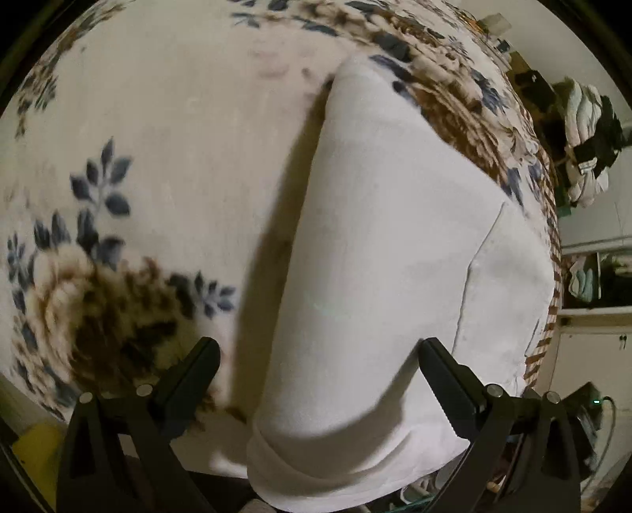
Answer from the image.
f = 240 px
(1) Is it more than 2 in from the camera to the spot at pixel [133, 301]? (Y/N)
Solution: Y
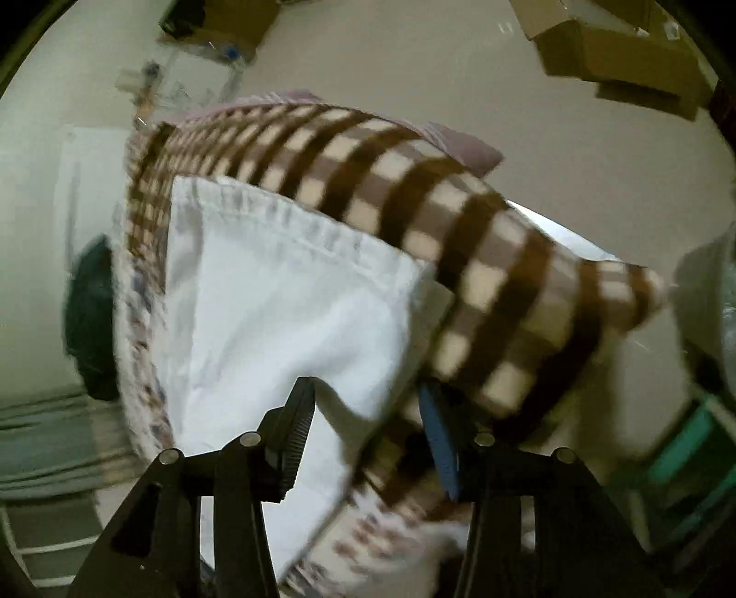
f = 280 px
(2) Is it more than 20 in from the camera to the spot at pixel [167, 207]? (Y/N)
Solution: N
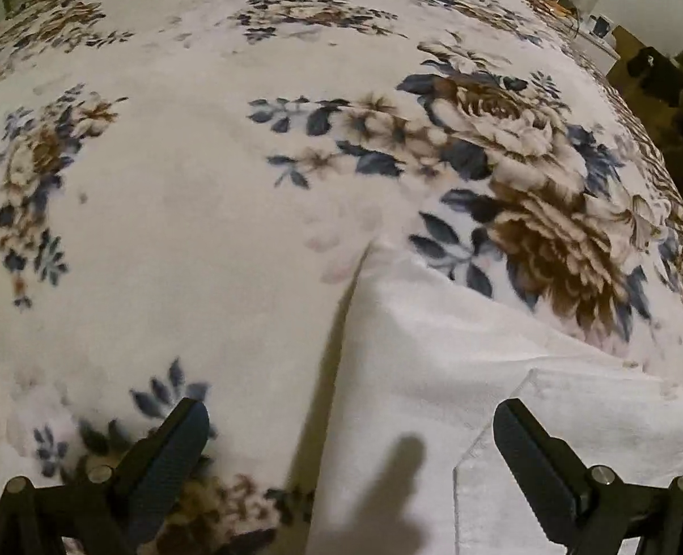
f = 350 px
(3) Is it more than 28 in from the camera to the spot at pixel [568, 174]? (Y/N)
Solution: N
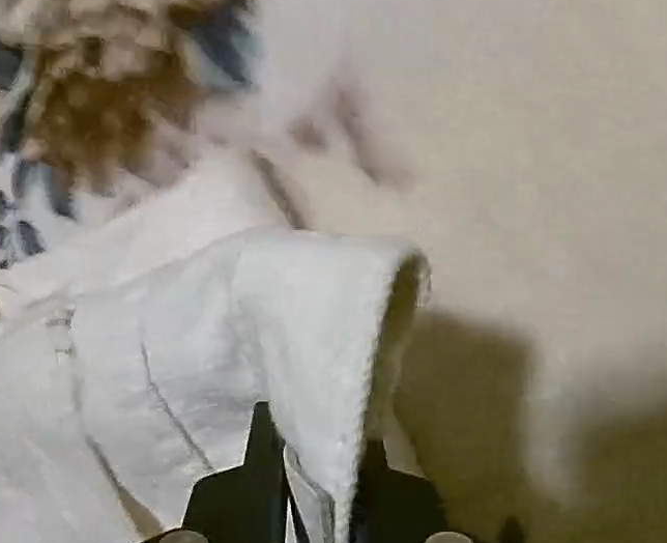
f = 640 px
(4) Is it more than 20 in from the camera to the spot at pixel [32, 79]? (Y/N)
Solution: N
